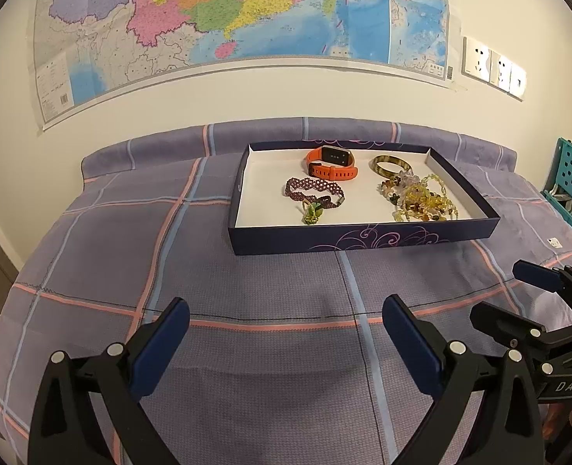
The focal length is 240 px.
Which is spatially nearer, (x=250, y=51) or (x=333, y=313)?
(x=333, y=313)

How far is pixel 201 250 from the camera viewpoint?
212 mm

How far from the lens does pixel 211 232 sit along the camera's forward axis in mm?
230

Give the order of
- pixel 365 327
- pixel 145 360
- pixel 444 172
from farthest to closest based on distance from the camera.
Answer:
1. pixel 444 172
2. pixel 365 327
3. pixel 145 360

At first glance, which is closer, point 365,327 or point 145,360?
point 145,360

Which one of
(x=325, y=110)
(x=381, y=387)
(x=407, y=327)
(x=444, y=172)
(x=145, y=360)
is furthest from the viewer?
(x=325, y=110)

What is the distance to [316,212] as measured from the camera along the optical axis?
240 mm

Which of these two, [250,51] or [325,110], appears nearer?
[250,51]

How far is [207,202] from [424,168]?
0.327 m

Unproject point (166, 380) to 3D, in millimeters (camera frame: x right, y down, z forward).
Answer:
(-79, 98, 122)

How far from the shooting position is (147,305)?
0.540ft

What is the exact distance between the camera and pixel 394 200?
0.847 ft

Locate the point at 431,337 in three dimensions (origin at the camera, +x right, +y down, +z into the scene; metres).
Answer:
(0.054, 0.039, 0.070)

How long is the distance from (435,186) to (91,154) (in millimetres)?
643

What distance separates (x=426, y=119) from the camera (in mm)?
379

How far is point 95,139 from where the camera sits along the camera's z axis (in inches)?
14.38

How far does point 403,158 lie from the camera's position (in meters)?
0.338

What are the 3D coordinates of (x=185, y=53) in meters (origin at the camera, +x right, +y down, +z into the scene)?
(-0.168, -0.299, 0.292)

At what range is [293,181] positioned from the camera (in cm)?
26.9

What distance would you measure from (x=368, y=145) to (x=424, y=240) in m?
0.185

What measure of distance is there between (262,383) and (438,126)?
524mm

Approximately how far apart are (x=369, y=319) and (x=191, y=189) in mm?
253

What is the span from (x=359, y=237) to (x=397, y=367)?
0.366 ft
